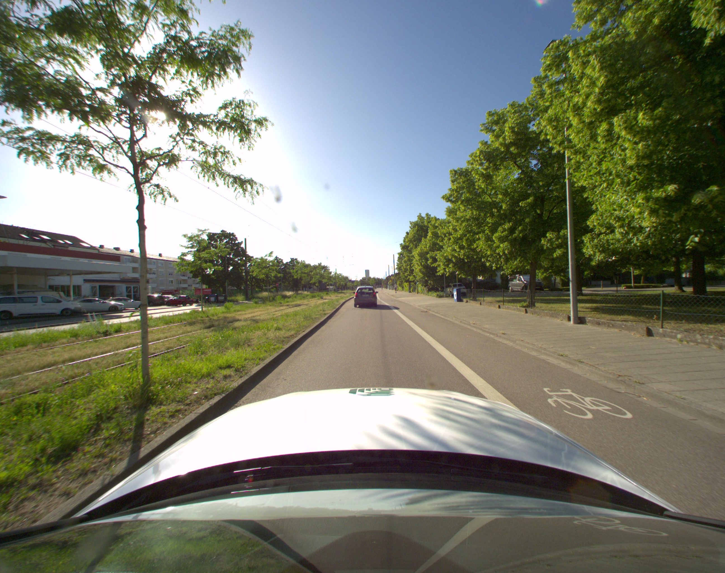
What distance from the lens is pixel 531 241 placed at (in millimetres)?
10879

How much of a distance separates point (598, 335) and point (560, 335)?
769 millimetres

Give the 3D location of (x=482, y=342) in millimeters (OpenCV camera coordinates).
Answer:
(2932, 1453, 6912)

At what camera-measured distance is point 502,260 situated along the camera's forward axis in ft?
42.8

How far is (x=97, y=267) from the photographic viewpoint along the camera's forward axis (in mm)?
27550

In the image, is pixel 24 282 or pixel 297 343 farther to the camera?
pixel 24 282

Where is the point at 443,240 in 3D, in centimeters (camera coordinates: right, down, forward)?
(574, -332, 2063)

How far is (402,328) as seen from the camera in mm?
9539

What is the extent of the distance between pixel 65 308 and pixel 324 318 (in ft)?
91.3

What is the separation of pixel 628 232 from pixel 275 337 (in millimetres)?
9684

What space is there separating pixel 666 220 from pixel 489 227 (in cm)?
810

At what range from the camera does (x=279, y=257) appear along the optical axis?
73658mm

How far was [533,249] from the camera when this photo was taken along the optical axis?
10242 mm

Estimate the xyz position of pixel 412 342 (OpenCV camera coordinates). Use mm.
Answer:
(1168, 1483, 7050)

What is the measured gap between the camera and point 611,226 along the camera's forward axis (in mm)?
6396

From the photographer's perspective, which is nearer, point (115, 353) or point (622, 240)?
point (115, 353)

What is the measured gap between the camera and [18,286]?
24.2 m

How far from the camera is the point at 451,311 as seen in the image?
13.7 m

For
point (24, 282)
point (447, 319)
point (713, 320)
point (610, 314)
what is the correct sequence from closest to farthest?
point (713, 320)
point (610, 314)
point (447, 319)
point (24, 282)

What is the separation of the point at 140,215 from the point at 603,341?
890 centimetres

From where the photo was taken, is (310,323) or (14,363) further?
(310,323)

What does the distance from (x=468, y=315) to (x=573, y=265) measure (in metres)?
4.43

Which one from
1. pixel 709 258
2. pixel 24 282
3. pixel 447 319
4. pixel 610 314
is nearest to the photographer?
pixel 610 314
